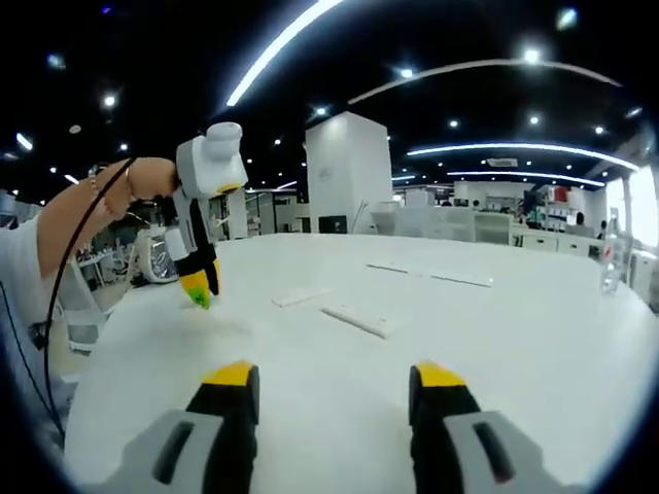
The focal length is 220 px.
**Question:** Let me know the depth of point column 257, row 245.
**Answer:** approximately 108.7 centimetres

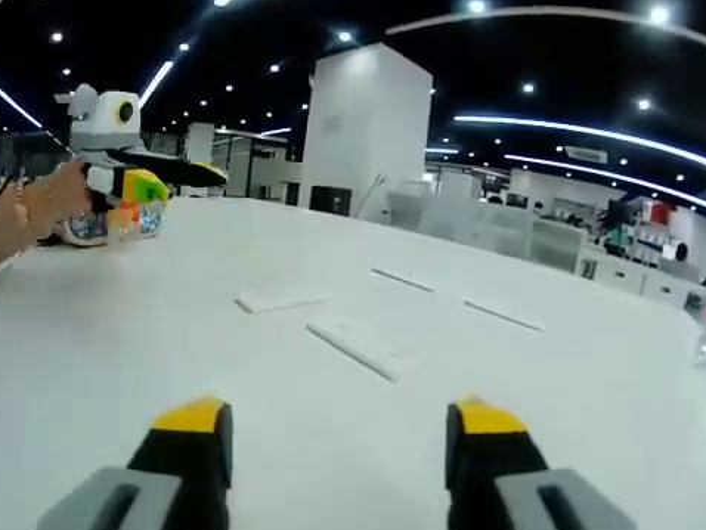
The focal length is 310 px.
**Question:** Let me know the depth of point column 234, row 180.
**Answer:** approximately 509.3 centimetres

